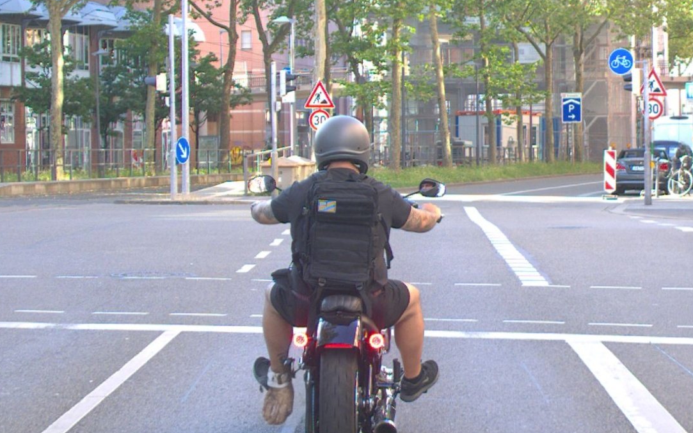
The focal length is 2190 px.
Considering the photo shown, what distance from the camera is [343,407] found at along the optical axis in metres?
9.09

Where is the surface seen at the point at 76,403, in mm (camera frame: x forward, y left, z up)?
(12376, 1510, -1043)

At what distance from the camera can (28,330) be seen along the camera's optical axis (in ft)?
55.4

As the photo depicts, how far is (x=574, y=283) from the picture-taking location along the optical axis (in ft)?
71.0

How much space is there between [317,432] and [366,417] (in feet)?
0.70

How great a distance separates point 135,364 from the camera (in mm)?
14433

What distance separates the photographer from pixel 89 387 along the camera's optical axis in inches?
518

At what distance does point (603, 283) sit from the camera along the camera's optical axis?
70.8ft

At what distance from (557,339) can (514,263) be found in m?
8.46

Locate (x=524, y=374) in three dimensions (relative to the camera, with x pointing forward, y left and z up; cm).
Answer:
(1398, -114, -100)

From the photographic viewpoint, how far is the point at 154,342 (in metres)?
15.9

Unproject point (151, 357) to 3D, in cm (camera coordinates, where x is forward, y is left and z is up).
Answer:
(1499, 132, -95)

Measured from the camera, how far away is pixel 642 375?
13.8 metres

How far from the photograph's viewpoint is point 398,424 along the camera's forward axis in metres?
9.44
